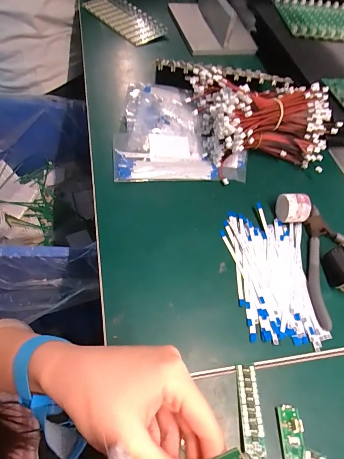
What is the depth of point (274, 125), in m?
0.372
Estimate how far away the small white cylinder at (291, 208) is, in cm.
35.9
